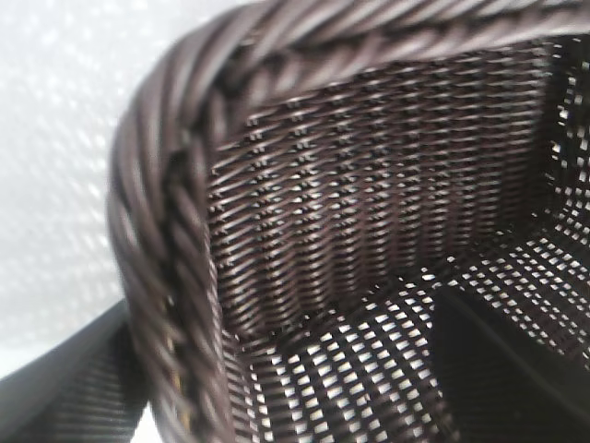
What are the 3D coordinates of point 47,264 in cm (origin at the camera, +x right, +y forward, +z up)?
(-10.8, 20.5, -2.3)

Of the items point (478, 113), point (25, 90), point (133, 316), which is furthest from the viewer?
point (478, 113)

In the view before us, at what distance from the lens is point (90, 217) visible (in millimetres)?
208

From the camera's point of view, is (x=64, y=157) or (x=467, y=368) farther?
(x=64, y=157)

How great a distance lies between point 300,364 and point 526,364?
169mm

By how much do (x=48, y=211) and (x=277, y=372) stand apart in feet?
0.421

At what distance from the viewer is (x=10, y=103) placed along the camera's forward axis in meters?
0.181

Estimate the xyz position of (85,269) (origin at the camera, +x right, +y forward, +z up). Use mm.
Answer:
(-96, 214, -26)

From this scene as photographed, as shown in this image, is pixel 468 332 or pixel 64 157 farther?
pixel 64 157

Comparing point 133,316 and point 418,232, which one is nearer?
point 133,316

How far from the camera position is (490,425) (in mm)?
95

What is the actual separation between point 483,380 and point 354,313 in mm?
164

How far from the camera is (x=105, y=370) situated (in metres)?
0.083

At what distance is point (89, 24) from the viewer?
0.608 feet

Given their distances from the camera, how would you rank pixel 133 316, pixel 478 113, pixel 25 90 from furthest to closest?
pixel 478 113, pixel 25 90, pixel 133 316

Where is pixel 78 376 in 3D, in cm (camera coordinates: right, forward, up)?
(-3.5, 7.7, -2.7)

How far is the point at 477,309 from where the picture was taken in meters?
0.108

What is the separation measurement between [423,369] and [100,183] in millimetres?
173

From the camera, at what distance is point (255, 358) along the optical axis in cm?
23.9

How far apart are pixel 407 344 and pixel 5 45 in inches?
8.50

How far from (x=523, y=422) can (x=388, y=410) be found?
0.501ft

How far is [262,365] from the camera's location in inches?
9.36

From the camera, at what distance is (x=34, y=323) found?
0.209 meters
